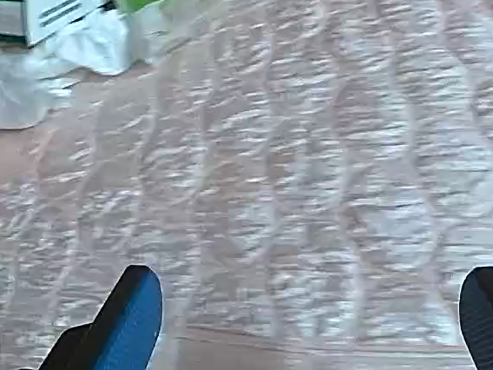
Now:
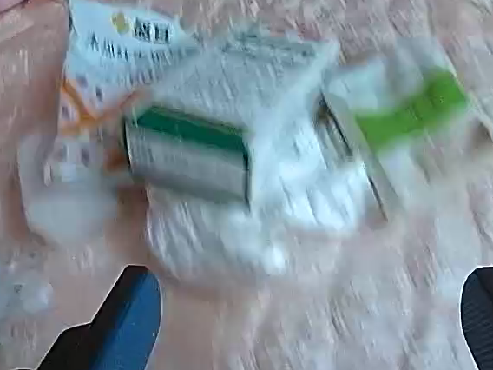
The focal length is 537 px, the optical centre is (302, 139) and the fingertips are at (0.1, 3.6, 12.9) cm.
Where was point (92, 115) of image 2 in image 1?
out of view
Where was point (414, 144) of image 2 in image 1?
[162, 2]
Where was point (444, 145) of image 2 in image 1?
out of view
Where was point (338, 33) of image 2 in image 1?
out of view
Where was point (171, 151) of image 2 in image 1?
out of view
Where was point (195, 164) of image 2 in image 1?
out of view
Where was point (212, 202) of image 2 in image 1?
[9, 51]
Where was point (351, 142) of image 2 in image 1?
[121, 10]
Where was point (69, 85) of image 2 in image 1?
out of view
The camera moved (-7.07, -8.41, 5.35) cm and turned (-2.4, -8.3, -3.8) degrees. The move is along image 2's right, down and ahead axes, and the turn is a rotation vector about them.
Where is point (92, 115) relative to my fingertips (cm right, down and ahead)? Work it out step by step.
In image 1: out of view, so can't triangulate
Estimated depth ≈ 22.8 cm
Right of the camera ≈ -9.5 cm
Down from the camera ≈ -1.1 cm
From the fingertips = (right, down, depth) - fingertips = (-9.5, -1.1, 22.8) - (0.1, 3.6, 12.9) = (-9.6, -4.7, 9.9) cm
Between the fingers? no
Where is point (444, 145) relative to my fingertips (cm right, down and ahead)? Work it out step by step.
In image 1: out of view, so can't triangulate
Estimated depth ≈ 20.2 cm
Right of the camera ≈ 5.5 cm
Down from the camera ≈ 0.2 cm
From the fingertips = (right, down, depth) - fingertips = (5.5, 0.2, 20.2) - (0.1, 3.6, 12.9) = (5.4, -3.4, 7.3) cm
Between the fingers? no
